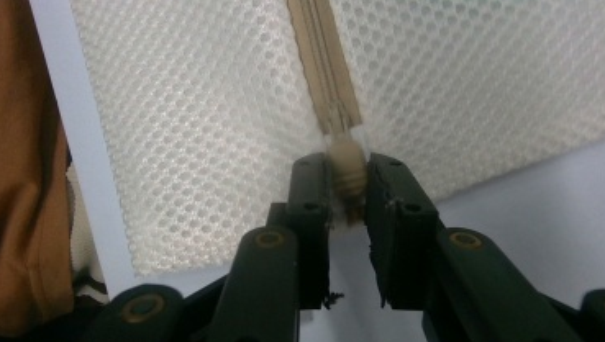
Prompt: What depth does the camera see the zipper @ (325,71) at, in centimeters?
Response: About 12.4 cm from the camera.

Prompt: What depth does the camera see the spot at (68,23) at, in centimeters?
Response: About 13.8 cm from the camera.

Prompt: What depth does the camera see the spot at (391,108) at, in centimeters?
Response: About 12.6 cm from the camera.

